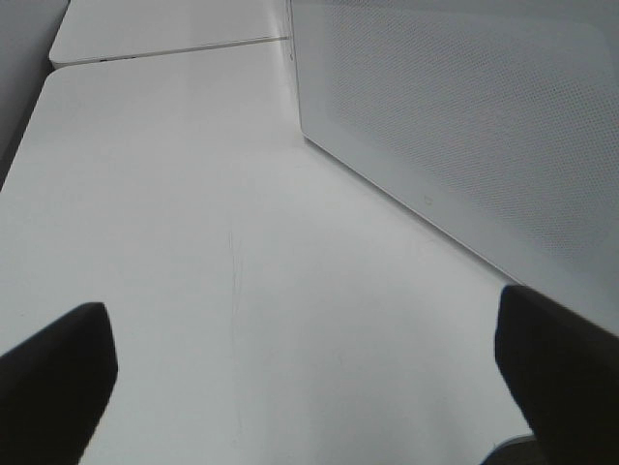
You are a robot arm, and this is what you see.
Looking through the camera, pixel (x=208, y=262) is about 0.454 meters away.
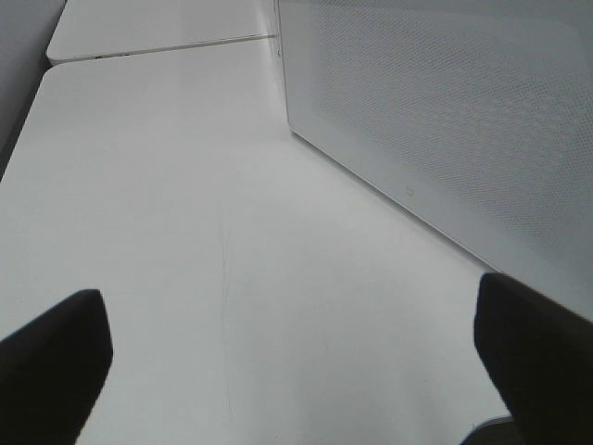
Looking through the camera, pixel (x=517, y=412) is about 0.105 meters away.
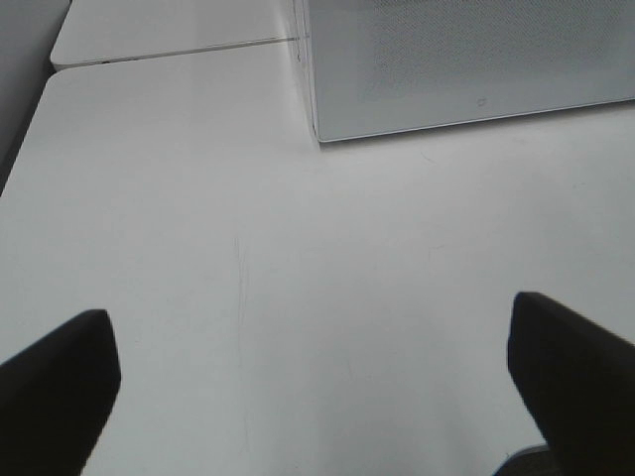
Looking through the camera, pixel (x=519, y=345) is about 0.117 meters away.
